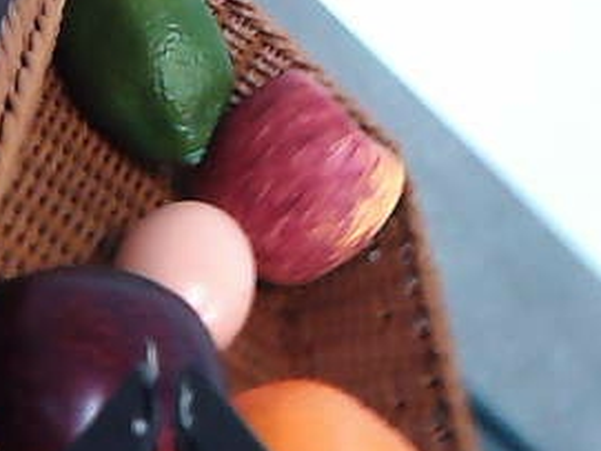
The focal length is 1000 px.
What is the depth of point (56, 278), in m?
0.219
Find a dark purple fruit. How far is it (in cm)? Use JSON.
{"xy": [69, 361], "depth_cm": 20.1}
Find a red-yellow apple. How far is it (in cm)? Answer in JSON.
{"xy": [302, 178], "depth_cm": 35.2}
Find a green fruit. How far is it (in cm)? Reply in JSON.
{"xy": [147, 54], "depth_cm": 35.1}
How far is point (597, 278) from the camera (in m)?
0.877
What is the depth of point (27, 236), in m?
0.306
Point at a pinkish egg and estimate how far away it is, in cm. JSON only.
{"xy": [191, 258], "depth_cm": 29.7}
